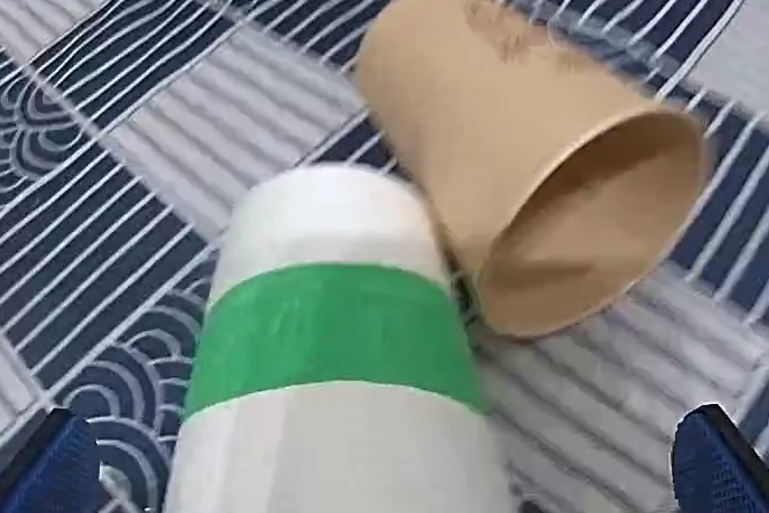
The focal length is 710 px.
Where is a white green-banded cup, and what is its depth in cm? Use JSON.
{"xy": [335, 467], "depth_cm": 10.8}
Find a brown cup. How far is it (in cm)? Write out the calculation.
Position in the image: (529, 131)
Edges: (425, 194), (627, 82)
Size in pixels = √((627 − 425)² + (194 − 82)²) = 231 px
True size ≈ 5.2 cm
Distance = focal length × true size / size in pixels = 710 × 5.2 / 231 = 16.0 cm
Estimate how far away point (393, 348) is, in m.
0.127
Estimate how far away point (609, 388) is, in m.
0.176
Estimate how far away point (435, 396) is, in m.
0.123
